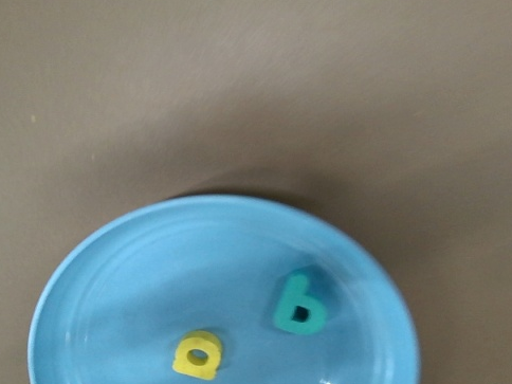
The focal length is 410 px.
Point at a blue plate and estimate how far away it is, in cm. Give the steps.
Location: (87, 298)
Endpoints: (28, 348), (418, 348)
Apparent span = 418 - 28 = 390 px
True span ≈ 19.1 cm
Depth = focal length * true span / apparent span = 410 * 19.1 / 390 = 20.1 cm
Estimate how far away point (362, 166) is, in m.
0.197
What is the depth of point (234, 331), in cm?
22.1
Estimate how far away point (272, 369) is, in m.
0.227
